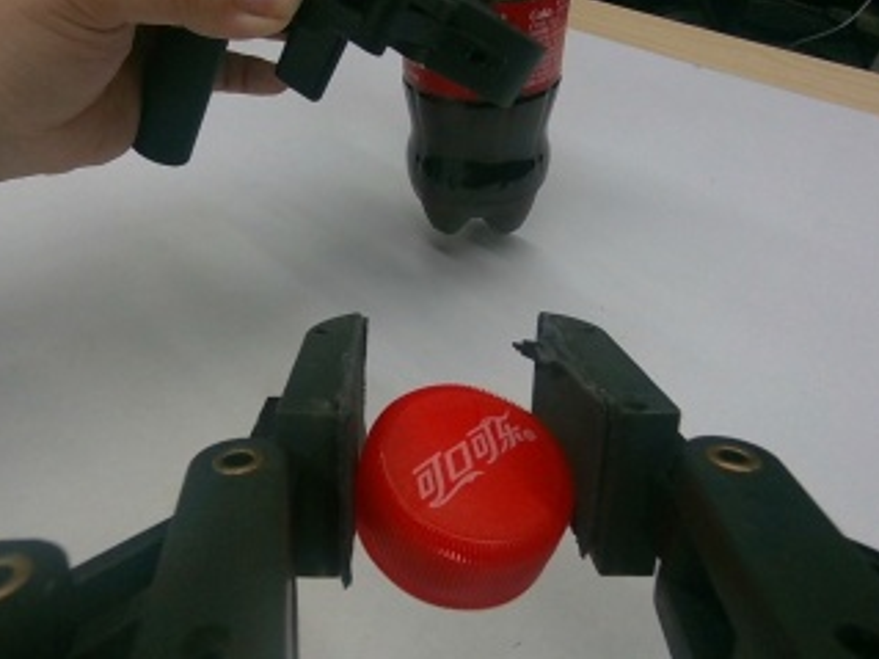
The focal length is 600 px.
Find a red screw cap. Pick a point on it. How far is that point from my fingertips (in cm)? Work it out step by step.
Where the fingertips would meet: pixel (445, 362), depth ≈ 11.2 cm
Red screw cap: pixel (464, 494), depth ≈ 7.9 cm
Forward = object depth - fingertip depth = 7.9 - 11.2 = -3.3 cm
Right of the fingertips ≈ 0.0 cm
Down from the fingertips ≈ 1.6 cm
Distance = √(forward² + right² + down²) = √((-3.3)² + 0.0² + 1.6²) = 3.7 cm
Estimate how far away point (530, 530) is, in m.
0.077
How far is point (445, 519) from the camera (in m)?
0.076
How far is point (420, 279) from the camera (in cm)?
28.5
